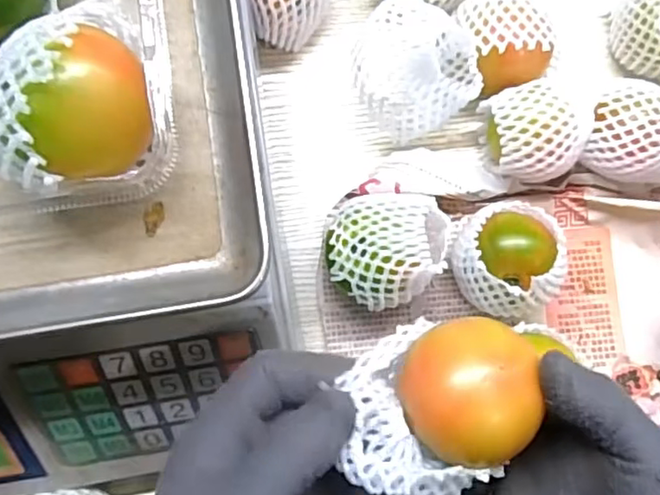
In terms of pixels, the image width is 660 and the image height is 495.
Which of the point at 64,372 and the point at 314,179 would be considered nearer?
the point at 64,372

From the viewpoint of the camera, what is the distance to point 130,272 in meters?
0.270

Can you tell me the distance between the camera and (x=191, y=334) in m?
0.290

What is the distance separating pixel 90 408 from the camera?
31.7 cm

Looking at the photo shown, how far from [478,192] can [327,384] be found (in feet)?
0.548

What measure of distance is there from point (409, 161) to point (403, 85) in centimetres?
4.7

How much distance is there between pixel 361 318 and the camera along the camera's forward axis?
375mm

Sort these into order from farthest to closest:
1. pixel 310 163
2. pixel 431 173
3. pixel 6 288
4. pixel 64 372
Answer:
pixel 310 163, pixel 431 173, pixel 64 372, pixel 6 288

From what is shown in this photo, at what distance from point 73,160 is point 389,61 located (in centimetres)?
17.4

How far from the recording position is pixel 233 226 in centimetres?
26.6

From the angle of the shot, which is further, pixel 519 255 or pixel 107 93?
pixel 519 255

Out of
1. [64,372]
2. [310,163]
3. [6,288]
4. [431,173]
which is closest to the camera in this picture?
[6,288]

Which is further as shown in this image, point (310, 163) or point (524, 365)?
point (310, 163)

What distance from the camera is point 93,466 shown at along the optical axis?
339 millimetres

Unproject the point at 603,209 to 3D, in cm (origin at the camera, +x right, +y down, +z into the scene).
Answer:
(16.8, -2.3, 36.3)

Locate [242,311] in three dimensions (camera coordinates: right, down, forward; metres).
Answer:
(-0.039, 0.029, 0.288)

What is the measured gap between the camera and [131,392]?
312 millimetres

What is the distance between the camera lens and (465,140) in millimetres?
384

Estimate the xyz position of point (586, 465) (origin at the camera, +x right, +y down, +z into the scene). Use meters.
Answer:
(0.107, 0.091, 0.250)

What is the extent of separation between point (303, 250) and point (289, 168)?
5.2 centimetres

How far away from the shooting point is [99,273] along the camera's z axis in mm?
271

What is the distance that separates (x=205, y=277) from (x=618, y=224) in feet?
0.837

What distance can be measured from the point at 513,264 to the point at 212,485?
0.612ft
